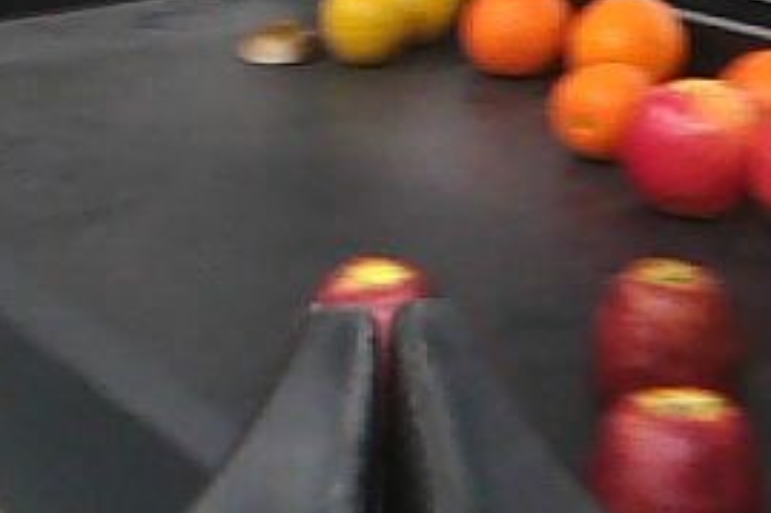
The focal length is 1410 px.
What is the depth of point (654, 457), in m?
0.529
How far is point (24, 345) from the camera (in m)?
0.634
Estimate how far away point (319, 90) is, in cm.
121.3
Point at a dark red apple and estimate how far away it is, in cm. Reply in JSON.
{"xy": [663, 331], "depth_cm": 65.0}
